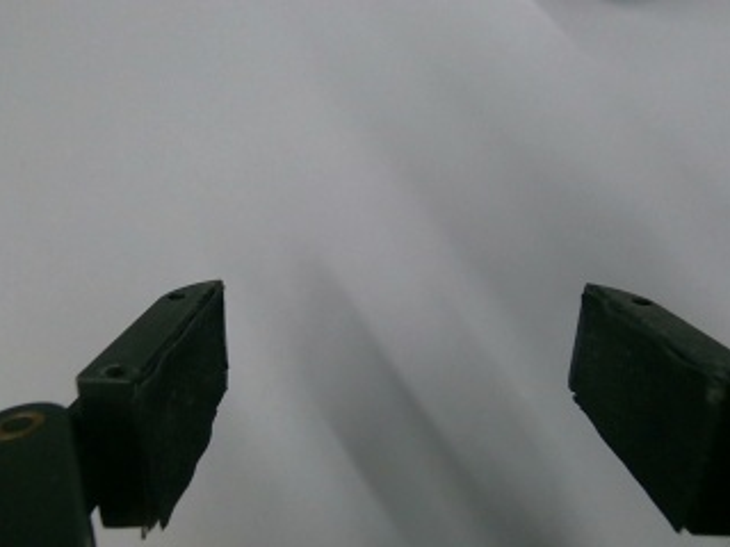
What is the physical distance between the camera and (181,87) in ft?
0.547

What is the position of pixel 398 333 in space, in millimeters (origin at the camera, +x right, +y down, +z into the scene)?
(9, 17, 139)

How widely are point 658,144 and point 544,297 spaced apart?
0.057 metres

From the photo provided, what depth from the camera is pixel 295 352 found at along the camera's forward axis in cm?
14.0

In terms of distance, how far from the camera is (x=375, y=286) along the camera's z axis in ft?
0.469

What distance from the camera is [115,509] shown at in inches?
2.58

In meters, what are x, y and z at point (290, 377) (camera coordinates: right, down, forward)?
(-0.021, 0.029, 0.139)

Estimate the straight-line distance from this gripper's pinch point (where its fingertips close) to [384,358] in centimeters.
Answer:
3.0

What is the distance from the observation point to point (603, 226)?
0.463ft

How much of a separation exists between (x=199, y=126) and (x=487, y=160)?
0.093 meters

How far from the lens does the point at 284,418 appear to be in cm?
13.6

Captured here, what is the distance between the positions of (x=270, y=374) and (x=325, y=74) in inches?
3.85

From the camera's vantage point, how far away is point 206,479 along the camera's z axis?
13.4cm

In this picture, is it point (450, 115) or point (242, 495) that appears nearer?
point (242, 495)

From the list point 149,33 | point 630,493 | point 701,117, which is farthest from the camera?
point 149,33

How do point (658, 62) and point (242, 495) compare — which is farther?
point (658, 62)

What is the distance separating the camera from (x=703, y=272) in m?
0.136

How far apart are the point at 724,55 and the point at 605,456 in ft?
0.406

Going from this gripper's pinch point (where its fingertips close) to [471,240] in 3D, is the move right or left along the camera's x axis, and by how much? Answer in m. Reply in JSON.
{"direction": "right", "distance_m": 0.025}

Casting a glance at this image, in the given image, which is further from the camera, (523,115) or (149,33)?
(149,33)

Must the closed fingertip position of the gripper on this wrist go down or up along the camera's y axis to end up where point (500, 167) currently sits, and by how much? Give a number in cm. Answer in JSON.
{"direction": "up", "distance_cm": 3.8}

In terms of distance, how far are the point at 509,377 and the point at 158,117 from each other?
0.138 metres

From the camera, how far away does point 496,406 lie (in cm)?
13.2

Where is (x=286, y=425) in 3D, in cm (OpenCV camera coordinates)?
(-2.2, 4.2, 13.6)

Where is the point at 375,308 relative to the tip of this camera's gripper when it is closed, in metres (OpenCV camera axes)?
(-0.003, 0.004, 0.029)

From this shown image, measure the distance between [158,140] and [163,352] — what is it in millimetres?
115

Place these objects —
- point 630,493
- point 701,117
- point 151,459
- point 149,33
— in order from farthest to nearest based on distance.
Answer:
1. point 149,33
2. point 701,117
3. point 630,493
4. point 151,459
